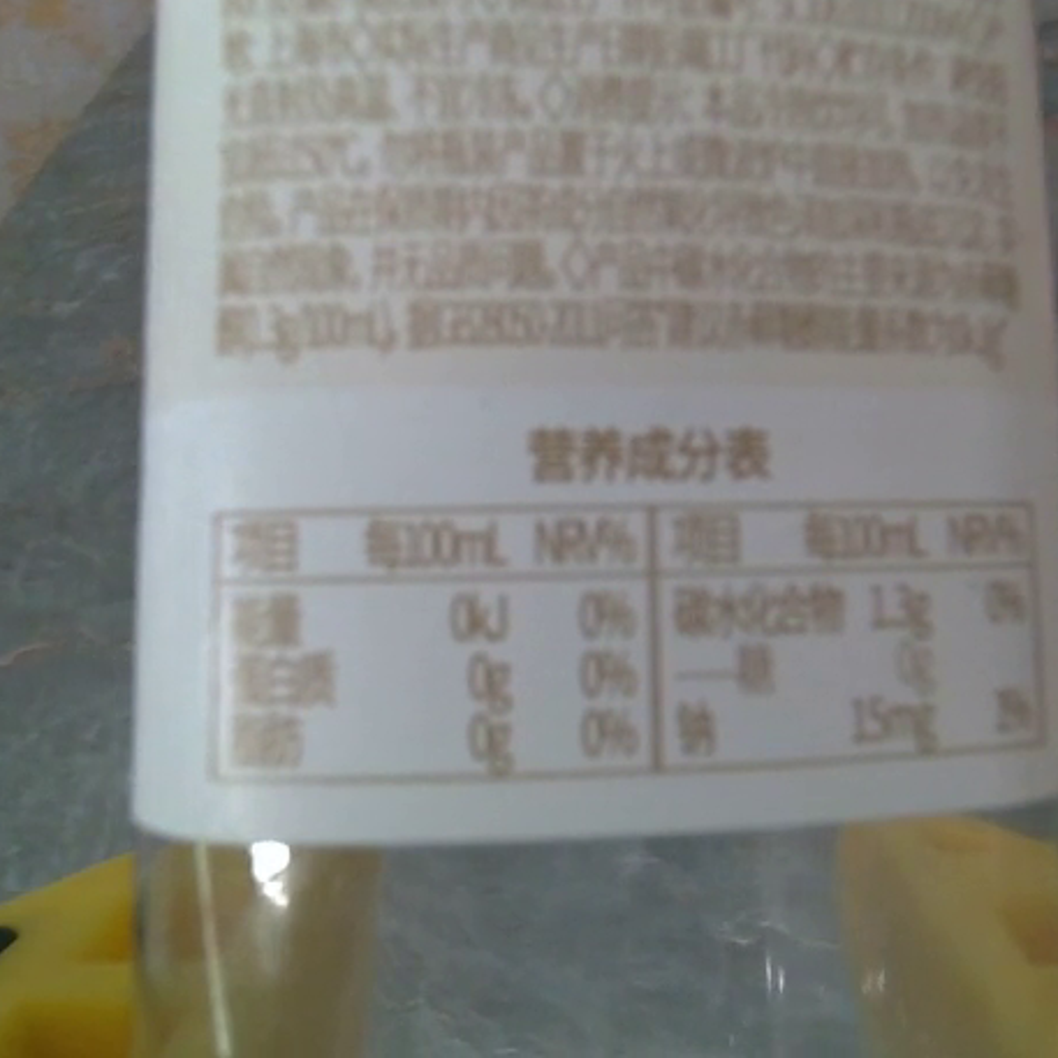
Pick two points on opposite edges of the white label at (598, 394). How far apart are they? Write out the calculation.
Real size ≈ 6.7 cm
Edges: (144, 394), (1056, 394)
Apparent size = 1056 - 144 = 912 px
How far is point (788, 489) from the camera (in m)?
0.060
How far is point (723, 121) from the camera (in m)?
0.061
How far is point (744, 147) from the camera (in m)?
0.062
